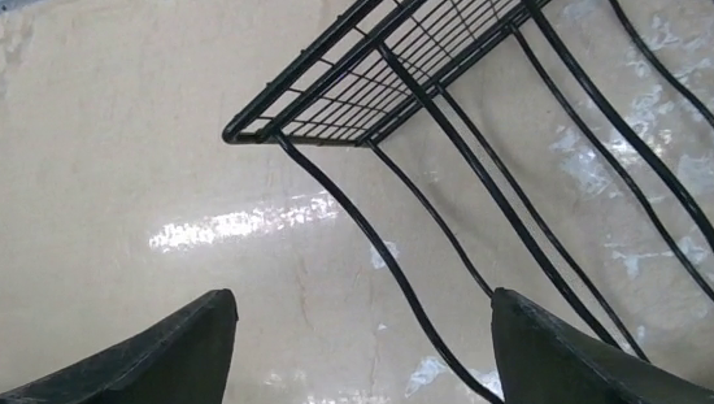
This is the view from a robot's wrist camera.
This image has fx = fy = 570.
Is the surface at (595,400) located more distant from the camera compared to the surface at (418,125)? Answer yes or no. no
Is the surface at (566,90) located more distant from the camera compared to the surface at (116,44)? Answer yes or no. no
Is the surface at (107,386) located more distant from the camera compared to the surface at (640,321)? Answer yes or no. no
camera to the surface at (234,222) distance pls
Roughly is fine. Reply in plain English. Seen from the camera, the surface at (234,222) lies at a depth of 328 mm.
